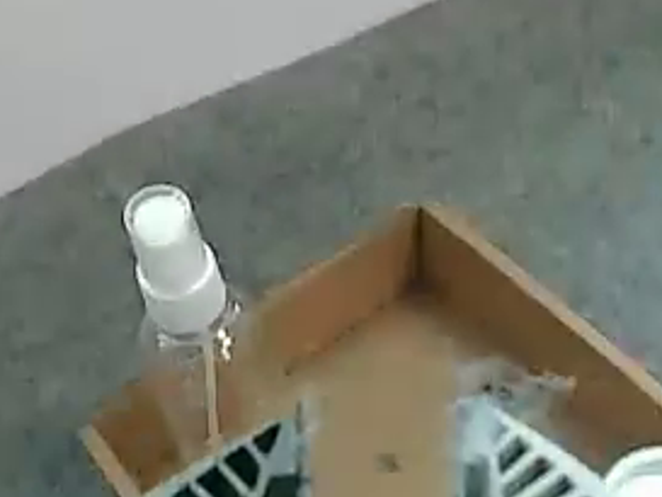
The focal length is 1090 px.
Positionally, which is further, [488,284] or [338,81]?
[338,81]

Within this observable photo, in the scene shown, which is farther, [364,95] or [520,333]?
[364,95]

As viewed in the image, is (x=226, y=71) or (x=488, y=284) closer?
(x=488, y=284)

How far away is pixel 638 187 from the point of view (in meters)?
0.459

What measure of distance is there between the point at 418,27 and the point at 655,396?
0.863ft

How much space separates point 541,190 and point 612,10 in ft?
0.408

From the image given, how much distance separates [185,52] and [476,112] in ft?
0.451

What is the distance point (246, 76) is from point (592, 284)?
204 mm

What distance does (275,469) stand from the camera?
12.5cm

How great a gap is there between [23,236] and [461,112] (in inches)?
8.10

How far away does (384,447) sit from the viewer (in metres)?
0.392

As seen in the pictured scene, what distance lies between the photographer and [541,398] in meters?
0.394

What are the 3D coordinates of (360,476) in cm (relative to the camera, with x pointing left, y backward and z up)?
(-1.0, -38.5, -8.1)

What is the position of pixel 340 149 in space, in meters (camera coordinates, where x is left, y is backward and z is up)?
(-0.004, -0.498, 0.045)

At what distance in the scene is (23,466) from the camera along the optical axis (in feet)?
1.341

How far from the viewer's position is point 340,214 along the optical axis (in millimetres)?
471

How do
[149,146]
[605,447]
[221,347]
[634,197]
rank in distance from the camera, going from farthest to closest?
1. [149,146]
2. [634,197]
3. [605,447]
4. [221,347]

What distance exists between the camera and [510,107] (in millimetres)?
501

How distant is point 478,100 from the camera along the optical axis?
50.7cm

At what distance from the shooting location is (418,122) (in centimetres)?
50.2

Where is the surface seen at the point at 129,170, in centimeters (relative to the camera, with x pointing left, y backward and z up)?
(9.3, -50.5, 3.6)

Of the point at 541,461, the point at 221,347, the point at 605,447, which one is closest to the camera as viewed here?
the point at 541,461

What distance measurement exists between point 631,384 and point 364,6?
0.265 metres
